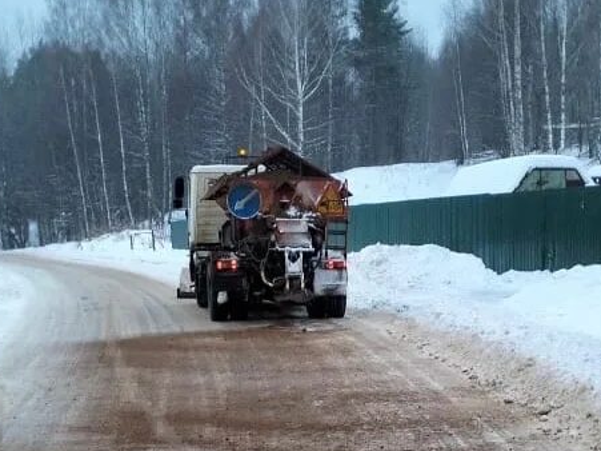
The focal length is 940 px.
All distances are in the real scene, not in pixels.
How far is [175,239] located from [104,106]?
2247cm

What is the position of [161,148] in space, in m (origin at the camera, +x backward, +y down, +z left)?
(-65.05, -5.05, 9.24)

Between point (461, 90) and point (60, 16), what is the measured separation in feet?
104

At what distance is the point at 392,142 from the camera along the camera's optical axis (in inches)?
2766

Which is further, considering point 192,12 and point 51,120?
point 51,120

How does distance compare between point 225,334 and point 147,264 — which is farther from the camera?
point 147,264

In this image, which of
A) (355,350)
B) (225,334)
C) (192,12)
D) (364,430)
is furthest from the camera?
(192,12)

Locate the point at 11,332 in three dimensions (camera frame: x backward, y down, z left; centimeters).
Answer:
(-1608, 182, 484)

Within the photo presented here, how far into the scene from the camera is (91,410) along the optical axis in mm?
9297

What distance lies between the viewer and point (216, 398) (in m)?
9.73

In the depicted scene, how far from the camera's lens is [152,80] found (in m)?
62.9

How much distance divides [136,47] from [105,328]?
163ft

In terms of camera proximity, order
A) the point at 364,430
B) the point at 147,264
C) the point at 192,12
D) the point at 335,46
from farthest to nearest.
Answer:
the point at 192,12 > the point at 335,46 > the point at 147,264 > the point at 364,430

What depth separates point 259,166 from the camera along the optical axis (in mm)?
17032

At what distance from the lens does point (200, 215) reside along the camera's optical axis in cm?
2046

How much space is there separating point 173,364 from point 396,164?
50.4m

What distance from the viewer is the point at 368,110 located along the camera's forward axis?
68.3 meters

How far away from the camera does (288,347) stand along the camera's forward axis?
525 inches

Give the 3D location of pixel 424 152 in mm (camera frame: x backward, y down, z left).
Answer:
(-75349, -5723, -9863)

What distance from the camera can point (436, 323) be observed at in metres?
14.8

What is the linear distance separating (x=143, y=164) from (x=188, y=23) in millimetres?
10860

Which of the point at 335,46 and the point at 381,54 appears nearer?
the point at 335,46

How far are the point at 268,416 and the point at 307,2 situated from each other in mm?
39999
